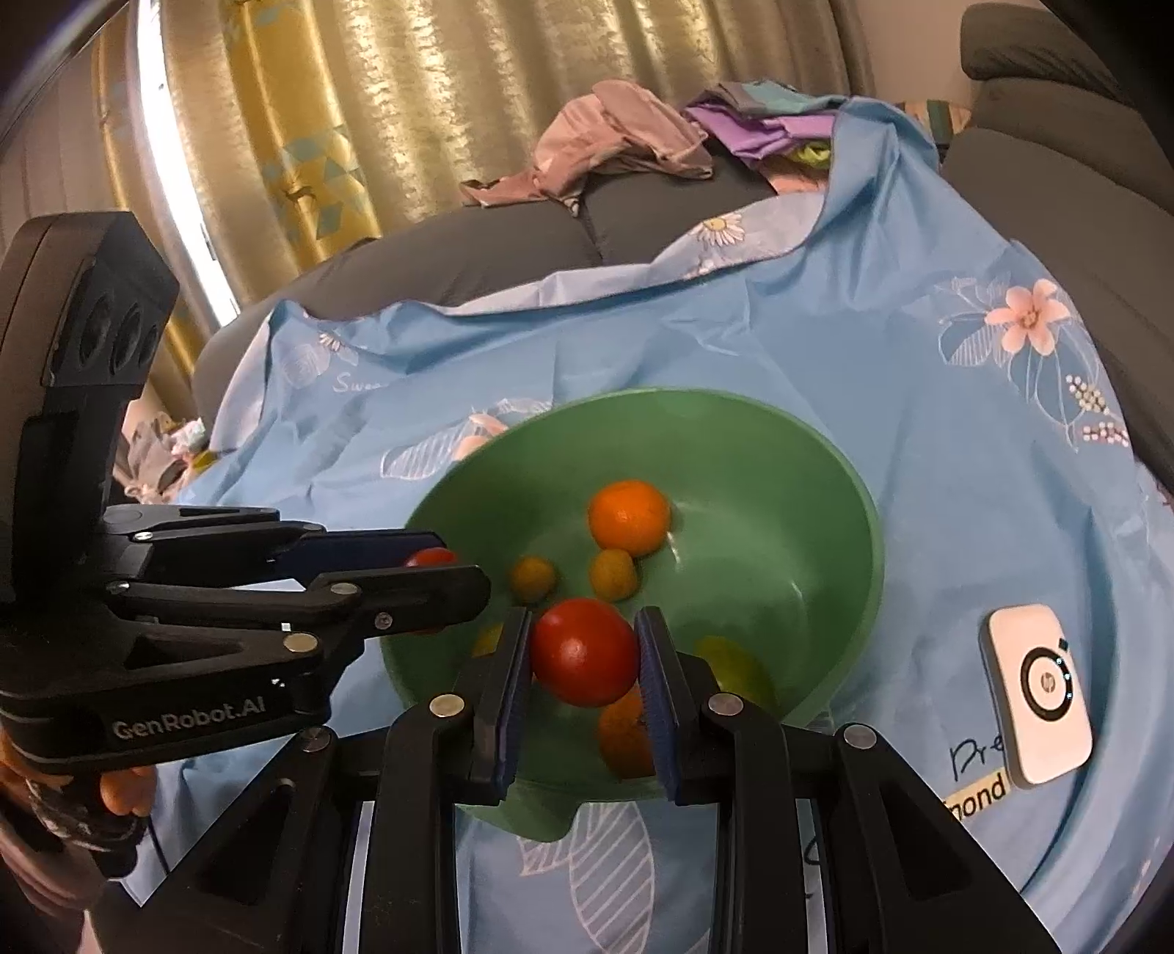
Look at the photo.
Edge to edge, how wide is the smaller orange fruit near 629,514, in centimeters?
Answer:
Approximately 5 centimeters.
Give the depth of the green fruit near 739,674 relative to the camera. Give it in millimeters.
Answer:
Around 160 millimeters.
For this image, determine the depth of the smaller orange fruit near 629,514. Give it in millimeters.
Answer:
The camera is 238 millimeters from the smaller orange fruit near 629,514.
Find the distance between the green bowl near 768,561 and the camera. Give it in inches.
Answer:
About 9 inches from the camera.
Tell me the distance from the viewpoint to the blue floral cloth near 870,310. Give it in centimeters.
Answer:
The blue floral cloth near 870,310 sits about 43 centimeters away.
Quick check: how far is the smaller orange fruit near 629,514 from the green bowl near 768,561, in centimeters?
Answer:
They're about 8 centimeters apart.
